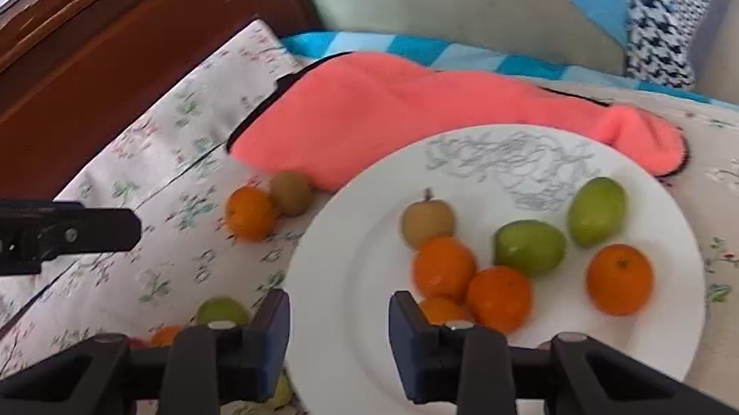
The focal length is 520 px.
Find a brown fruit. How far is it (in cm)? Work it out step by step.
Location: (428, 219)
Opposite edges: (399, 228), (452, 208)
Size in pixels = sqrt((452 - 399)**2 + (228 - 208)**2) = 57 px
Physical size ~ 2.8 cm
Depth = focal length * physical size / size in pixels = 520 * 2.8 / 57 = 25.5 cm
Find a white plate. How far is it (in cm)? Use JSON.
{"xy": [498, 175], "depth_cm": 28.3}
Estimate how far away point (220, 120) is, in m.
0.43
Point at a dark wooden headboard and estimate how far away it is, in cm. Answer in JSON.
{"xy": [10, 116], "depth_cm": 35.2}
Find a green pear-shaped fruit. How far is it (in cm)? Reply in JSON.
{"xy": [599, 206], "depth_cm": 22.1}
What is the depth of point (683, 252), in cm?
20.1
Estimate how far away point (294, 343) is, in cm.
23.8
